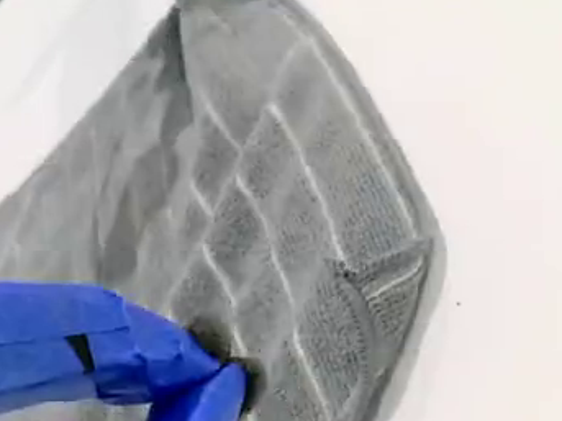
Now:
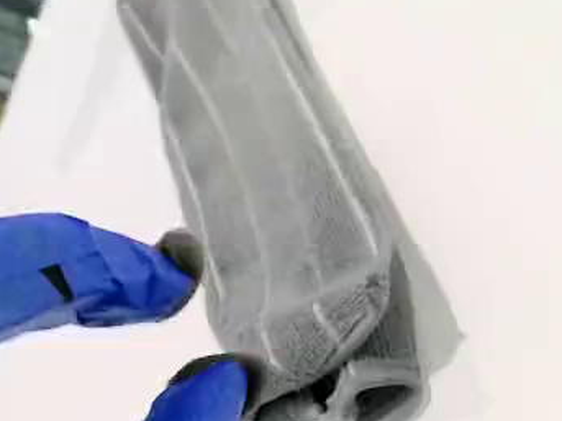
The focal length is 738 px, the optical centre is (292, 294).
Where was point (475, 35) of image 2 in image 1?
[371, 88]
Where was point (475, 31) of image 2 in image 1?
[372, 85]
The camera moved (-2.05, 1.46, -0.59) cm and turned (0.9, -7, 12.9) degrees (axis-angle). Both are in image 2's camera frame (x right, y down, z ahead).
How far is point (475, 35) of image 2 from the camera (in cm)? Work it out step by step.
Match in image 1: (371, 88)
Lens distortion: small
With the camera's turn undone = (371, 88) rotated by (-0.9, 7, -12.9) degrees = (415, 74)
Parallax in x = 415 - 475 = -60 px
Pixels from centre = 415 - 292 = 123 px
Depth = (focal length × move right - pixels from centre × move ahead) / parallax = (738 × (-2.05) - 123 × (-0.59)) / (-60) = (-1512.9 - (-72.57)) / (-60) = -1440.33 / (-60) = 24.0 cm
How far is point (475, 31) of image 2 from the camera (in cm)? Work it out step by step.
Match in image 1: (372, 85)
Lens distortion: small
With the camera's turn undone = (372, 85) rotated by (-0.9, 7, -12.9) degrees = (415, 71)
Parallax in x = 415 - 475 = -60 px
Pixels from centre = 415 - 292 = 123 px
Depth = (focal length × move right - pixels from centre × move ahead) / parallax = (738 × (-2.05) - 123 × (-0.59)) / (-60) = (-1512.9 - (-72.57)) / (-60) = -1440.33 / (-60) = 24.0 cm
